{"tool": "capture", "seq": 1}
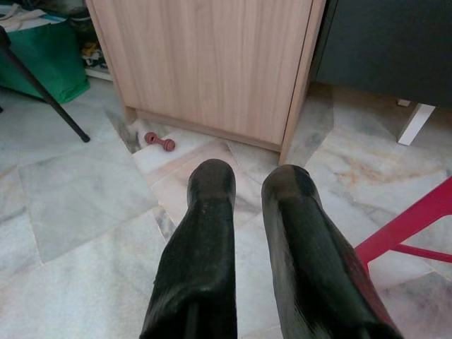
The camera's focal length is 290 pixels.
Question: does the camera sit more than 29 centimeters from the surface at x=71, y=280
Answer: Yes

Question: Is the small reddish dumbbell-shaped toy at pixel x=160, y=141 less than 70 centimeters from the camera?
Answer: No

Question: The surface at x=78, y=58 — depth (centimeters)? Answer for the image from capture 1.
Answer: 110.9 centimeters

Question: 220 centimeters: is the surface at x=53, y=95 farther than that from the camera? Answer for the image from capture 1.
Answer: No

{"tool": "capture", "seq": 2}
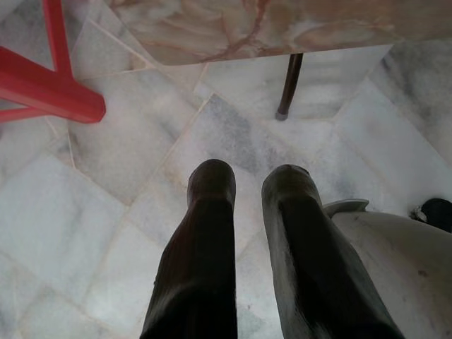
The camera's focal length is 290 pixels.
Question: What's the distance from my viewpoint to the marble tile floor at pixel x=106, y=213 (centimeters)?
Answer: 68.1 centimeters

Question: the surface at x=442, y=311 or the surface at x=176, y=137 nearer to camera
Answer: The surface at x=442, y=311

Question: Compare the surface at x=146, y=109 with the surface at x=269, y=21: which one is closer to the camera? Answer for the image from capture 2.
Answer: The surface at x=269, y=21

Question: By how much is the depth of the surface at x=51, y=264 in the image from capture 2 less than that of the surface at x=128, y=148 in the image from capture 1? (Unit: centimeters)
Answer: 23.3 centimeters

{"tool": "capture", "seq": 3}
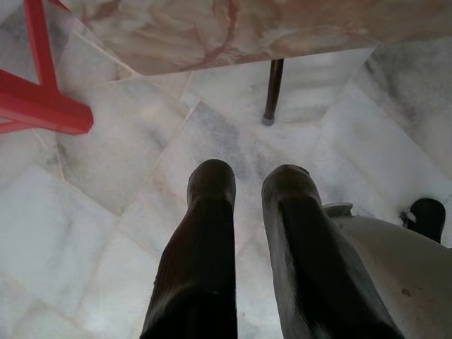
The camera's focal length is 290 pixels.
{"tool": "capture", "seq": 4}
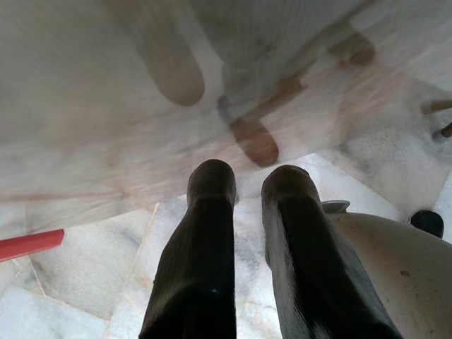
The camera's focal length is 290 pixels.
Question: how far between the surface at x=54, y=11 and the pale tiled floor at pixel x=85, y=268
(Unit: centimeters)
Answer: 71.0 centimeters

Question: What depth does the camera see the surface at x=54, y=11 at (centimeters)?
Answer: 8.8 centimeters

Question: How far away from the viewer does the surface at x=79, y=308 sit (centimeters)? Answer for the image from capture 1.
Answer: 61.9 centimeters

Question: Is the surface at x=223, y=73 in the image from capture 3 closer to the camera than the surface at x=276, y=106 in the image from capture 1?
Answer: Yes

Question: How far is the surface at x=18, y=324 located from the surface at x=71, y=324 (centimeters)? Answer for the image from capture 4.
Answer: 13.4 centimeters

